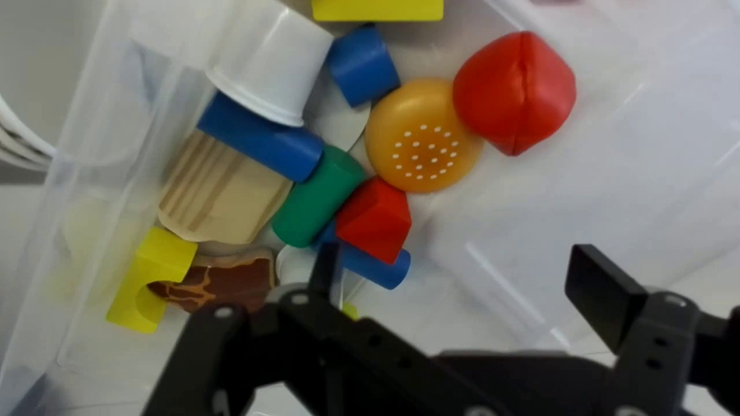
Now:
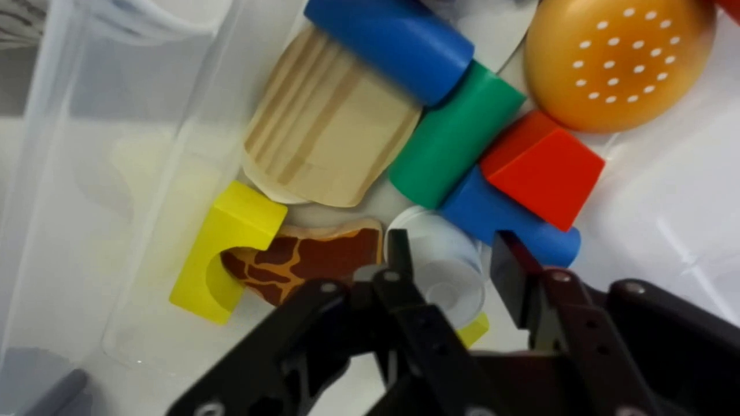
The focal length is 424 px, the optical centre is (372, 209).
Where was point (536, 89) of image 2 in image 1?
[374, 164]
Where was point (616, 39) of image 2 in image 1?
[417, 142]
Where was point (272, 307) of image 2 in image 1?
[189, 316]
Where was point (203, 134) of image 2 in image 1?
[125, 193]
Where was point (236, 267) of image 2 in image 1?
[159, 289]
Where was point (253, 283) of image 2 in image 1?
[174, 299]
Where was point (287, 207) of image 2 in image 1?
[197, 244]
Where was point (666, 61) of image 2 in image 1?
[451, 155]
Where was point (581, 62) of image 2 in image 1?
[397, 155]
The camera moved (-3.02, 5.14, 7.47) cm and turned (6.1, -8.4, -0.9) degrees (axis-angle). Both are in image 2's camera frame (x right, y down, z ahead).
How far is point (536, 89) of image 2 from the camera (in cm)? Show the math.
In image 1: (374, 164)
Lens distortion: small
With the camera's turn undone = (374, 164) rotated by (-6.1, 8.4, 0.9) degrees = (437, 210)
Disparity in y = 210 - 89 = 121 px
Pixels from centre = 210 - 209 = 1 px
Depth = (focal length · move down - pixels from centre · move ahead) / disparity = (424 · 5.14 - 1 · 7.47) / 121 = (2179.36 - 7.47) / 121 = 2171.89 / 121 = 17.9 cm
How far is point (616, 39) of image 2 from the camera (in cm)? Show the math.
In image 1: (417, 142)
Lens distortion: small
With the camera's turn undone = (417, 142) rotated by (-6.1, 8.4, 0.9) degrees = (481, 188)
Disparity in y = 188 - 39 = 149 px
Pixels from centre = 188 - 209 = -21 px
Depth = (focal length · move down - pixels from centre · move ahead) / disparity = (424 · 5.14 - (-21) · 7.47) / 149 = (2179.36 - (-156.87)) / 149 = 2336.23 / 149 = 15.7 cm
